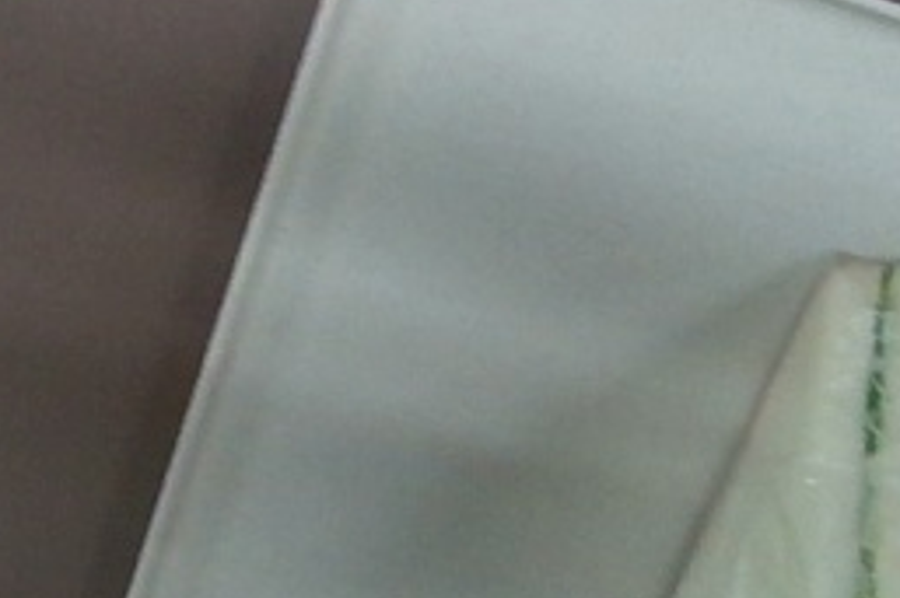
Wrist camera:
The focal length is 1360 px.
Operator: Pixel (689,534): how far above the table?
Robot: Approx. 0.0 cm.
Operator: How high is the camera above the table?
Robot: Approx. 34.5 cm.
